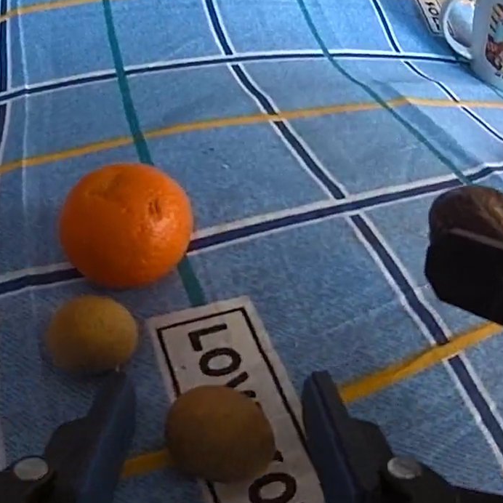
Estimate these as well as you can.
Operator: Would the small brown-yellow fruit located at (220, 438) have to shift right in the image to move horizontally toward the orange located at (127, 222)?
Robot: no
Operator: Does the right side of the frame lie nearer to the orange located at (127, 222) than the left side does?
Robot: no
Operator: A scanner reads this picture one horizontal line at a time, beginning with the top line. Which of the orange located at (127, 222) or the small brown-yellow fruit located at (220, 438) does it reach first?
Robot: the orange
